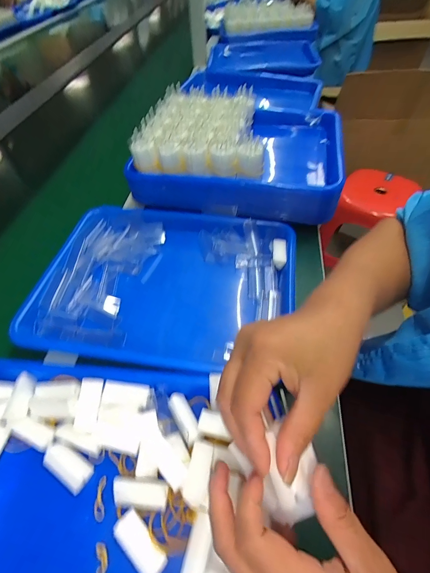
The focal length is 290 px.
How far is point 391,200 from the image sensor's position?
1.058 metres

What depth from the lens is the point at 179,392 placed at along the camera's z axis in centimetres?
30.2

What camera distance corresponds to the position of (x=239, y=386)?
0.584ft

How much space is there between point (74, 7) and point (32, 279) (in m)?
1.574

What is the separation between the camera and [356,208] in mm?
1051

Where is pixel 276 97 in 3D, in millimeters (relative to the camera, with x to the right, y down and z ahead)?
(163, -500, 768)

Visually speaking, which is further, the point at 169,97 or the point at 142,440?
the point at 169,97

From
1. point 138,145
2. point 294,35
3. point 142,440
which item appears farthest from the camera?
point 294,35

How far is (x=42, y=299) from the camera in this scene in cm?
37.6

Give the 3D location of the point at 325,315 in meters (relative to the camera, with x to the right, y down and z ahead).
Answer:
(0.081, 0.021, 0.212)

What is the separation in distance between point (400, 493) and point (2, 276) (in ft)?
4.850

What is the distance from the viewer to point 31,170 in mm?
1363

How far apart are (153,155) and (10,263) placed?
4.015 feet

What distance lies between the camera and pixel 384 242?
309mm

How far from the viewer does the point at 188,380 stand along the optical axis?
0.301 m

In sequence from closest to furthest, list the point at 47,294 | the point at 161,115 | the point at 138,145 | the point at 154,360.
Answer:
the point at 154,360, the point at 47,294, the point at 138,145, the point at 161,115

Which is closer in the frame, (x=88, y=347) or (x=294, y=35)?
(x=88, y=347)

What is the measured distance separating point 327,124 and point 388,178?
73.3 cm

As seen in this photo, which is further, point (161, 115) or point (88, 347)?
point (161, 115)

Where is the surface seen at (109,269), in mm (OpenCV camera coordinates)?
(-149, -24, 411)

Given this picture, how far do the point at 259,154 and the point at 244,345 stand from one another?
1.026 feet

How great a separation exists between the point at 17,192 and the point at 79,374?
143.5 cm

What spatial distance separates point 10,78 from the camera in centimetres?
161.6
